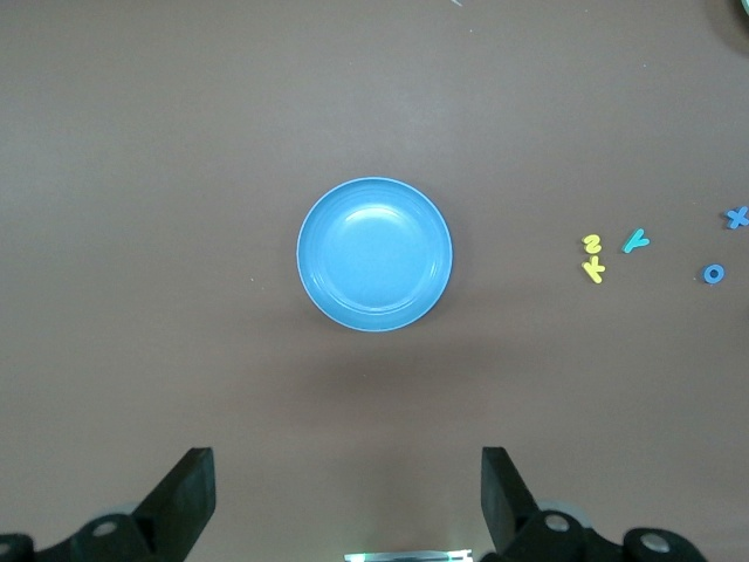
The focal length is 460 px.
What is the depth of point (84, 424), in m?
0.665
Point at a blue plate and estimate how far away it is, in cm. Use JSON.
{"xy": [376, 246], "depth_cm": 59.3}
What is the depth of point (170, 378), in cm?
64.6
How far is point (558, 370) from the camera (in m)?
0.622
